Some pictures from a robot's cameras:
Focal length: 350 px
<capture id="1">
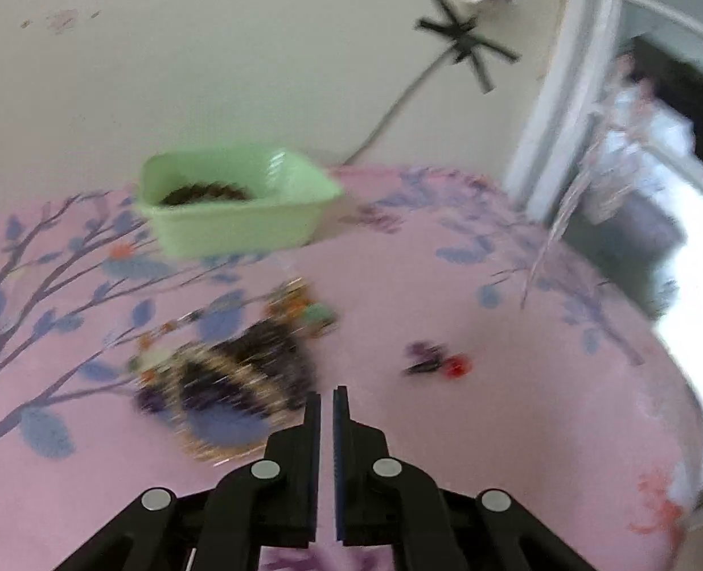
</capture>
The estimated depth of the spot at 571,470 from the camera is 0.184 m.
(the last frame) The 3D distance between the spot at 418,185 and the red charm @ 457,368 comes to 0.371 m.
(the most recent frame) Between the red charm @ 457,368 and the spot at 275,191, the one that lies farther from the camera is the spot at 275,191.
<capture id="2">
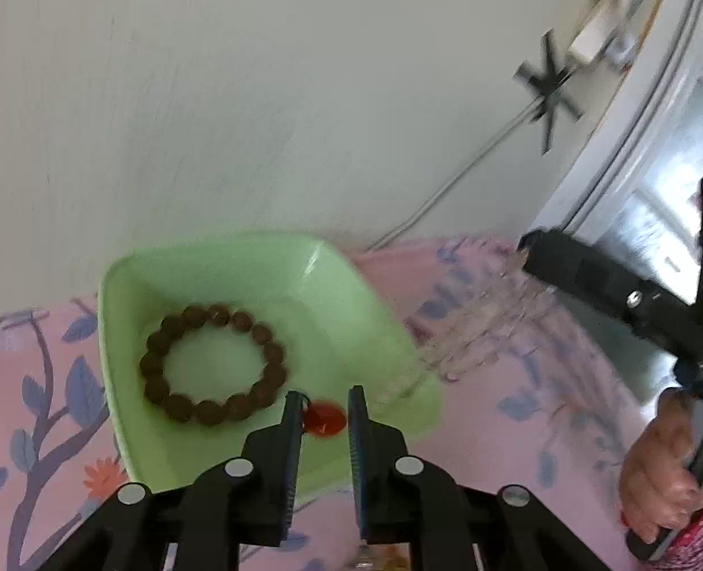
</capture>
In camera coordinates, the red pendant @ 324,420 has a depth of 0.117 m.
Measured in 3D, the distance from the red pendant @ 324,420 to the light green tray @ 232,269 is 0.160 m.
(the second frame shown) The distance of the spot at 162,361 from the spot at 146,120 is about 0.146 m.
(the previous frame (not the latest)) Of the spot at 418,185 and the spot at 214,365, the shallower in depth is the spot at 214,365.
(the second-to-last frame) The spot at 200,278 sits 0.250 m from the camera.
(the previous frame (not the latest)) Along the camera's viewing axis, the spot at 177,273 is 0.249 m out.
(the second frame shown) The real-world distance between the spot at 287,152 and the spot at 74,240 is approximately 0.148 m.
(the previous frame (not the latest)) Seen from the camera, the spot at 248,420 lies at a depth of 0.169 m.
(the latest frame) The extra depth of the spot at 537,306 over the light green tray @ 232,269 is 0.223 m.
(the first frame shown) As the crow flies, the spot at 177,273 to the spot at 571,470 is 0.329 m.
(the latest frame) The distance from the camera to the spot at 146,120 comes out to 0.144 m.
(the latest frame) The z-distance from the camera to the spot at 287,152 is 0.216 m.
